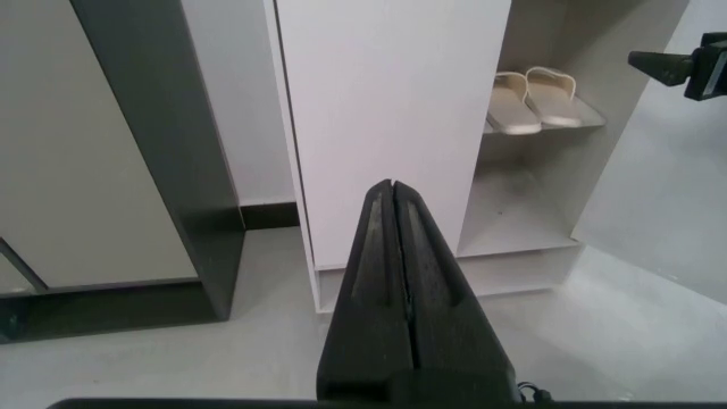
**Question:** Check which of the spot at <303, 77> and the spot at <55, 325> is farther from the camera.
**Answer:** the spot at <55, 325>

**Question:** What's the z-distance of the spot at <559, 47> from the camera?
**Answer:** roughly 67.8 centimetres

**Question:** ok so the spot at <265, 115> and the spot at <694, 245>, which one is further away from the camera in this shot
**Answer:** the spot at <265, 115>

